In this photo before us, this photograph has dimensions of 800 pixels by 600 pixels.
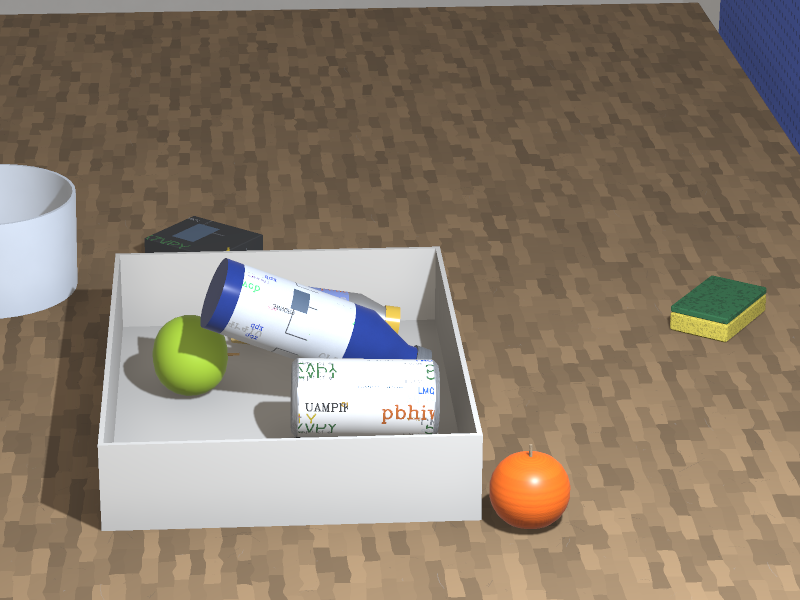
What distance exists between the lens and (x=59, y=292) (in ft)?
7.830

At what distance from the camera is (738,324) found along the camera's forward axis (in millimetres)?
2325

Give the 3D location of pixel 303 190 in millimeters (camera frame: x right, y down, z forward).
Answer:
(-103, -117, 2677)

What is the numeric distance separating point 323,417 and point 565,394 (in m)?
0.254

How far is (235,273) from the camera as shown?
6.861 feet

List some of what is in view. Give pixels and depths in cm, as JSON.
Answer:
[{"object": "can", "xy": [364, 397], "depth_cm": 206.1}]

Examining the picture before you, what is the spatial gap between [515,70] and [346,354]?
1025mm

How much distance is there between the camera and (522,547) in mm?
1947

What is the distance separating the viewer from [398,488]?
1.972 metres

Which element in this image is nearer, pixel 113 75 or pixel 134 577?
pixel 134 577

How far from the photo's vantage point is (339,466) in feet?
6.433

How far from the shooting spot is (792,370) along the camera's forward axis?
7.398 feet

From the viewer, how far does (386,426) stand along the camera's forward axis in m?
2.071

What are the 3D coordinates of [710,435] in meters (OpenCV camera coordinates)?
(0.265, 0.115, 2.131)

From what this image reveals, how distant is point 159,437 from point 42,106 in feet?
2.989

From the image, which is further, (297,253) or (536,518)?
(297,253)

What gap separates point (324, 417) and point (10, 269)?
42.8 cm

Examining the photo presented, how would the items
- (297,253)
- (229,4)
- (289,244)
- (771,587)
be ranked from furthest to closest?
(229,4)
(289,244)
(297,253)
(771,587)
